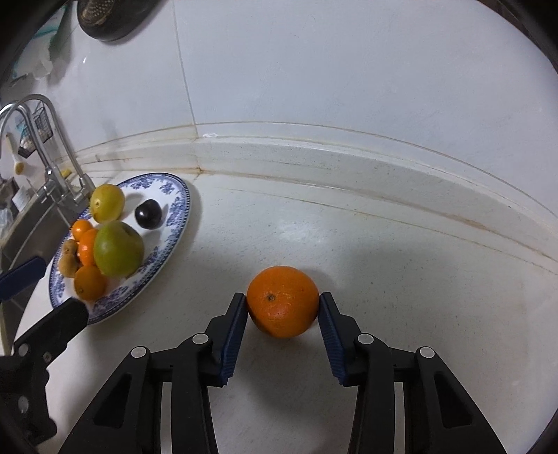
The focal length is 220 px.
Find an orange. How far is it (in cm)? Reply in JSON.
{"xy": [281, 297], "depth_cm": 10.4}
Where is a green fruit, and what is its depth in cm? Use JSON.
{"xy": [119, 246], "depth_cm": 13.0}
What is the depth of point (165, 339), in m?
0.123
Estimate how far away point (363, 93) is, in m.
0.146
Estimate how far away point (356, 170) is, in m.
0.194
